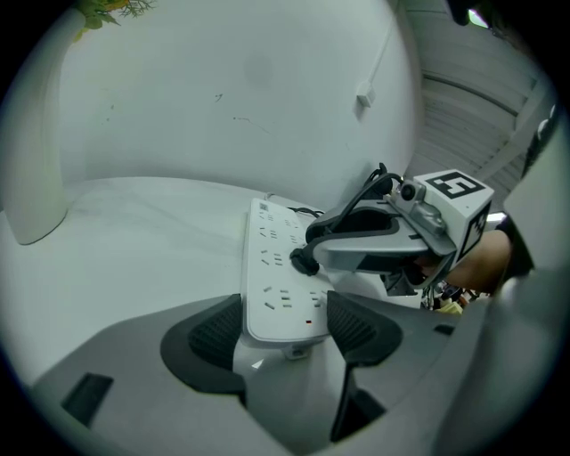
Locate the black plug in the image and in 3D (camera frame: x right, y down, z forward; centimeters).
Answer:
[305,261], at (2.0, 3.3, 13.2)

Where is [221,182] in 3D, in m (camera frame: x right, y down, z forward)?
(-0.186, -0.135, 0.361)

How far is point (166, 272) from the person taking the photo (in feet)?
0.341

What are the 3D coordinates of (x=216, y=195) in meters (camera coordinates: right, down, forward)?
(-0.151, -0.073, 0.276)

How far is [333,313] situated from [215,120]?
42.2 centimetres

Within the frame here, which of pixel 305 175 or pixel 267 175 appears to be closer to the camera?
pixel 267 175

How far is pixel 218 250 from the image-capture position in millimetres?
158

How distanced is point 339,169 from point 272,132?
42.9 centimetres

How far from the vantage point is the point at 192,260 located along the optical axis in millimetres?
130

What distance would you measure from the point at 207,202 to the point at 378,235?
0.890ft

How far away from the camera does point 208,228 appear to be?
18.2 centimetres

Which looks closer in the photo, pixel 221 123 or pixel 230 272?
pixel 230 272

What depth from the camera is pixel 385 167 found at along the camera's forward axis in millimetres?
706

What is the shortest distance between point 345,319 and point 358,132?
0.807 metres

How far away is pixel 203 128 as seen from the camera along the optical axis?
25.4 cm

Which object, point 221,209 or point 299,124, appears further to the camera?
point 299,124

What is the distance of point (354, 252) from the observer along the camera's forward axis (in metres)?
0.097

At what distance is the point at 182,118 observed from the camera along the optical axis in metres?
0.211
